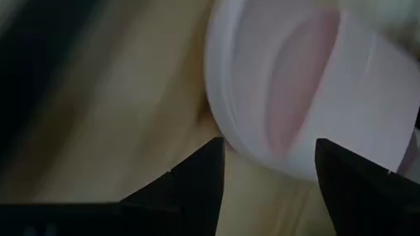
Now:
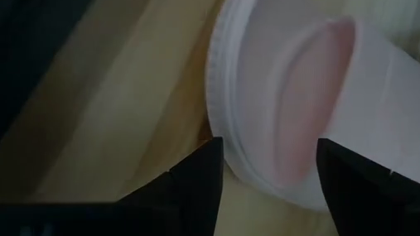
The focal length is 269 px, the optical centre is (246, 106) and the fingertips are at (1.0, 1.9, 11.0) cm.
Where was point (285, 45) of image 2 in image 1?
[276, 33]
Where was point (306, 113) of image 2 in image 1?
[295, 93]
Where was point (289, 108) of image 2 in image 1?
[279, 88]
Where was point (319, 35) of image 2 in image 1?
[308, 25]
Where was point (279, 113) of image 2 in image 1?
[270, 92]
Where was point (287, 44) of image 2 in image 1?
[278, 31]
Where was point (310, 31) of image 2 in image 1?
[299, 21]
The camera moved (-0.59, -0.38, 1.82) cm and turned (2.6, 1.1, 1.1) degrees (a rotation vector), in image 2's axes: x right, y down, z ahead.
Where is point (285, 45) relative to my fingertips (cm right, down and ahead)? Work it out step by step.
In image 1: (276, 33)
Lens distortion: small
Corrected for the turn = (276, 33) rotated by (-2.6, -1.1, -1.1) degrees = (269, 46)
Parallax in x = 269 - 285 = -16 px
Pixels from centre = 269 - 246 = 23 px
Depth = (focal length * move right - pixels from centre * move ahead) / parallax = (269 * (-0.59) - 23 * 1.82) / (-16) = (-158.71 - 41.86) / (-16) = -200.57 / (-16) = 12.5 cm
Right of the camera = (x - centre x) * depth / focal length = (285 - 246) * 12.5 / 269 = 1.8 cm
Down from the camera = (y - centre y) * depth / focal length = (45 - 106) * 12.5 / 269 = -2.8 cm
From the fingertips = (right, down, depth) - fingertips = (1.8, -2.8, 12.5) - (1.0, 1.9, 11.0) = (0.8, -4.7, 1.5) cm
Is that point where the fingertips would close? no
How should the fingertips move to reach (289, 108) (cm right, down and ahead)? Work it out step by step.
In image 1: (279, 88)
Lens distortion: small
Corrected for the turn = (279, 88) rotated by (-2.6, -1.1, -1.1) degrees = (273, 100)
Parallax in x = 273 - 289 = -16 px
Pixels from centre = 273 - 246 = 27 px
Depth = (focal length * move right - pixels from centre * move ahead) / parallax = (269 * (-0.59) - 27 * 1.82) / (-16) = (-158.71 - 49.14) / (-16) = -207.85 / (-16) = 13.0 cm
Right of the camera = (x - centre x) * depth / focal length = (289 - 246) * 13.0 / 269 = 2.1 cm
Down from the camera = (y - centre y) * depth / focal length = (108 - 106) * 13.0 / 269 = 0.1 cm
From the fingertips = (right, down, depth) - fingertips = (2.1, 0.1, 13.0) - (1.0, 1.9, 11.0) = (1.1, -1.8, 2.0) cm
Is that point where the fingertips would close? no
